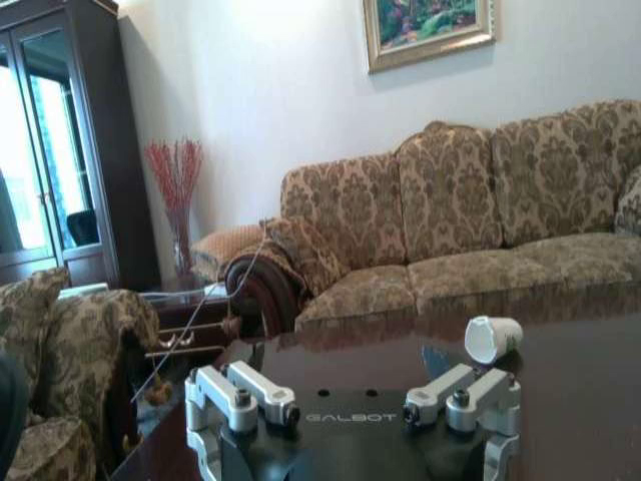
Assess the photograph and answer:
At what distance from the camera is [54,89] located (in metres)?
2.107

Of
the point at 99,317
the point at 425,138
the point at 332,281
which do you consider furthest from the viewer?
the point at 425,138

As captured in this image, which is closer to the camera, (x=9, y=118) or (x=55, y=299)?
(x=55, y=299)

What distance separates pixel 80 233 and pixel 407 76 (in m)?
2.334

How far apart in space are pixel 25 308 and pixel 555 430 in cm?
133.7

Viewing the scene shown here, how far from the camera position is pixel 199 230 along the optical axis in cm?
243.5

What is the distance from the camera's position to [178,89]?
2354mm

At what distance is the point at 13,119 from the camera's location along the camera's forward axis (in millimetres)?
2192

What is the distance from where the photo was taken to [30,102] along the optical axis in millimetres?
2082

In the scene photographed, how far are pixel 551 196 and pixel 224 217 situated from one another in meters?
2.045

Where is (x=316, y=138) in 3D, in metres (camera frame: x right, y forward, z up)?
(-0.047, 2.222, 0.548)

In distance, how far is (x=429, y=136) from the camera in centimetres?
189.6

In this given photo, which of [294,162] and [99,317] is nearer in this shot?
[99,317]

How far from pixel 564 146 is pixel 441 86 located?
739 mm

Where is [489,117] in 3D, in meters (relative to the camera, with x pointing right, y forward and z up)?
(1.040, 2.029, 0.602)

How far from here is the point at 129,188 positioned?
2.295m

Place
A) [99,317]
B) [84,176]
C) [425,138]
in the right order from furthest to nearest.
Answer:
[84,176] → [425,138] → [99,317]

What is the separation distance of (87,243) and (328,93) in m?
1.807

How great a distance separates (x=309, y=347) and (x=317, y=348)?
0.030 metres

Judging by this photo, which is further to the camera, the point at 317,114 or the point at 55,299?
the point at 317,114

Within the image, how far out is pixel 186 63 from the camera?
2321 mm

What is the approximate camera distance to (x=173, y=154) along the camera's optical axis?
2.345 meters

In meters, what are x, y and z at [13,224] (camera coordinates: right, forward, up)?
(-2.203, 2.282, 0.108)
